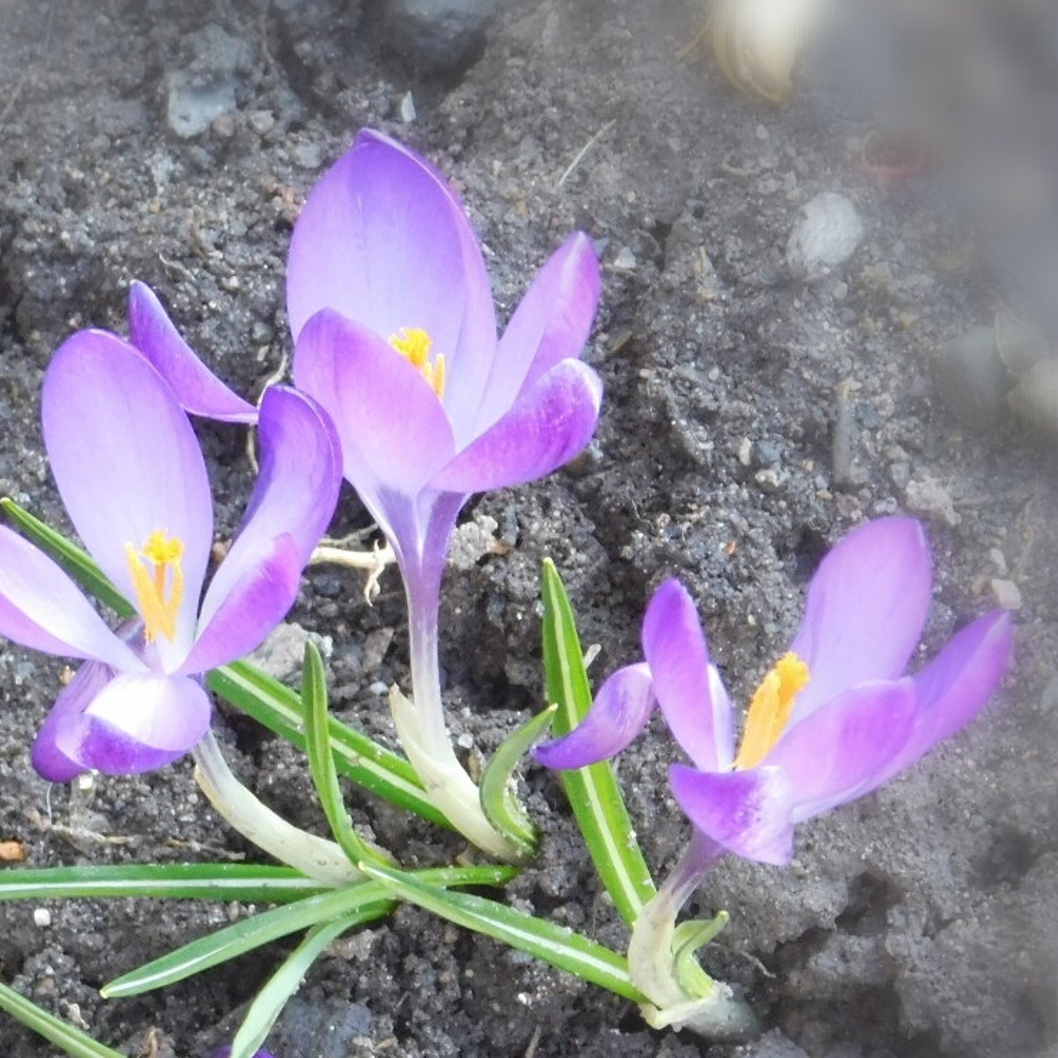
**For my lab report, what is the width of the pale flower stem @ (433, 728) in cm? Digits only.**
0.6

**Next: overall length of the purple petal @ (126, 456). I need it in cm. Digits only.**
3.3

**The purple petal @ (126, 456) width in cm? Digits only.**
1.5

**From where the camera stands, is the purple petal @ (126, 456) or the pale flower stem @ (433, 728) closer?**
purple petal

